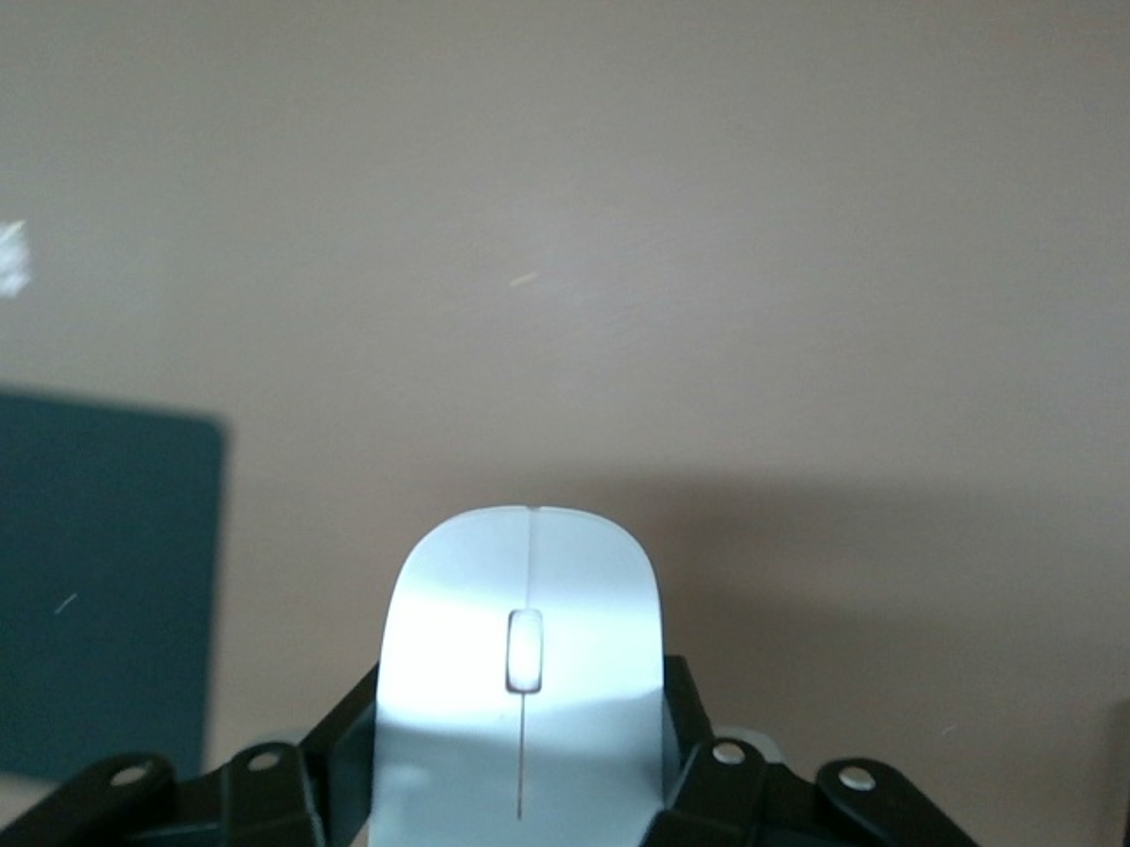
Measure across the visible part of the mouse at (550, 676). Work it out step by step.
Actual span ≈ 5.7 cm
Edge pixels: (378, 676), (662, 676)
Span in pixels = 662 − 378 = 284 px
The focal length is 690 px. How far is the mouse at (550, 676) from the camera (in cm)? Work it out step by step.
Distance = focal length × actual span / span in pixels = 690 × 5.7 / 284 = 13.8 cm
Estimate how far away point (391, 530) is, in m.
0.324
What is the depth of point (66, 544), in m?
0.345
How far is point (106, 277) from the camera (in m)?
0.330
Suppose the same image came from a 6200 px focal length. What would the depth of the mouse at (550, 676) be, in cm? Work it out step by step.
Distance = focal length × actual span / span in pixels = 6200 × 5.7 / 284 = 124.4 cm
